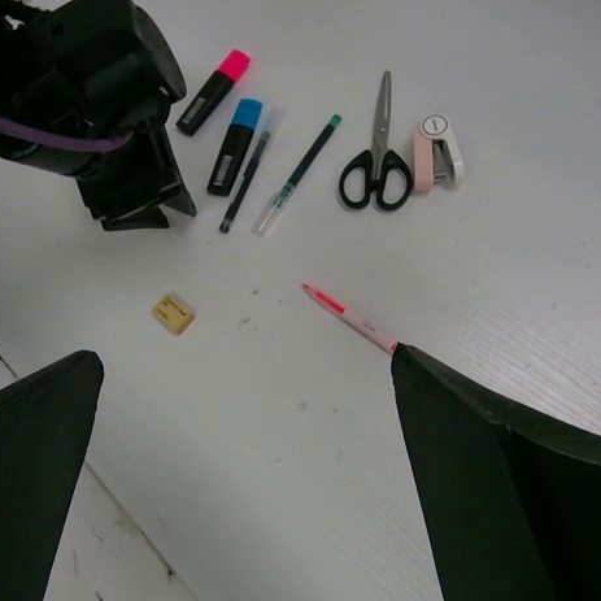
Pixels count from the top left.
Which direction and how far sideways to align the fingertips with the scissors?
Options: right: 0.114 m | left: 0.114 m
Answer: right: 0.114 m
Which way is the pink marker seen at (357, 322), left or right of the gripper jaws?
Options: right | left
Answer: right
